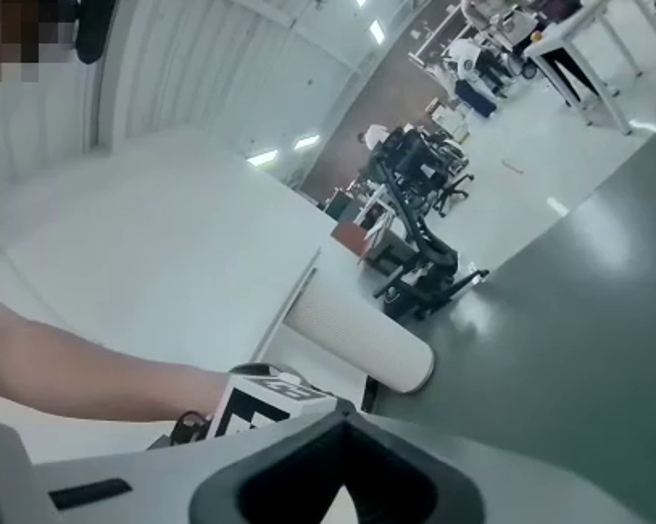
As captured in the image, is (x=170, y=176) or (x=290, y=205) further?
(x=290, y=205)

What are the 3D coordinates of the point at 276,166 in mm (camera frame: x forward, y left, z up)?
(5019, 1076, 1993)

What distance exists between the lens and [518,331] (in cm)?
73.8

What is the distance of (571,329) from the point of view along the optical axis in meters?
0.546

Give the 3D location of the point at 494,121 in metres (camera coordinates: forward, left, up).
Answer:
(3.218, -2.563, 2.324)

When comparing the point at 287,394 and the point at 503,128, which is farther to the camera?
the point at 503,128

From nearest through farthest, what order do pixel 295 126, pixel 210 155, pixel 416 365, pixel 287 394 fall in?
pixel 287 394 < pixel 416 365 < pixel 210 155 < pixel 295 126

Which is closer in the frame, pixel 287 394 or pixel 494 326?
pixel 287 394

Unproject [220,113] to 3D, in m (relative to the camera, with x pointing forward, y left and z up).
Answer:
(2.625, 1.269, 1.768)

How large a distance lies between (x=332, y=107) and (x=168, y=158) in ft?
16.065

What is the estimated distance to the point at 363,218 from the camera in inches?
167.99

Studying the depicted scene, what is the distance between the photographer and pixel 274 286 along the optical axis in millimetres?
1460

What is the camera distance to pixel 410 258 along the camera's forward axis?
1803 millimetres

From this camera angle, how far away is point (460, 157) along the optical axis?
325.3 centimetres

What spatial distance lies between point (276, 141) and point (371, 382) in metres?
4.551

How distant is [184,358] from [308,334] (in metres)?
0.557

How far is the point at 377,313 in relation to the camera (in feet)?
3.417

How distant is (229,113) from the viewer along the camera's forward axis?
2.783 m

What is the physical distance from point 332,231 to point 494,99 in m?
4.067

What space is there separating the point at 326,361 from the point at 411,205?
2.867 meters

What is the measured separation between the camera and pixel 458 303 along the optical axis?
117.1 centimetres

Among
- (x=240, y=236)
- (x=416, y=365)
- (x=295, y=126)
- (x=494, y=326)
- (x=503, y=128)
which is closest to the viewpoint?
(x=494, y=326)

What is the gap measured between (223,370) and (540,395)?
1211 millimetres
